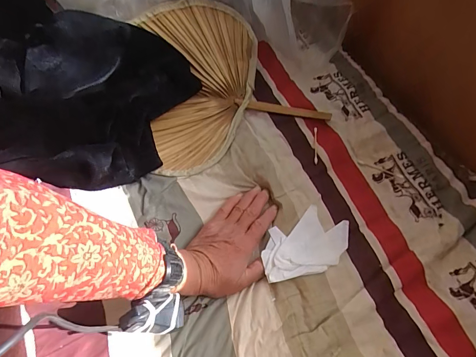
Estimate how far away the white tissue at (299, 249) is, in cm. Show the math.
Opposite edges: (265, 246), (348, 246)
Physical size ≈ 11.6 cm
Size in pixels = 348 − 265 = 83 px
Focal length ≈ 320 px
Depth = focal length × physical size / size in pixels = 320 × 11.6 / 83 = 44.7 cm
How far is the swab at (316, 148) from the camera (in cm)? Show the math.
Opposite edges: (315, 127), (315, 164)
Physical size ≈ 6.2 cm
Size in pixels = 164 − 127 = 37 px
Depth = focal length × physical size / size in pixels = 320 × 6.2 / 37 = 53.6 cm
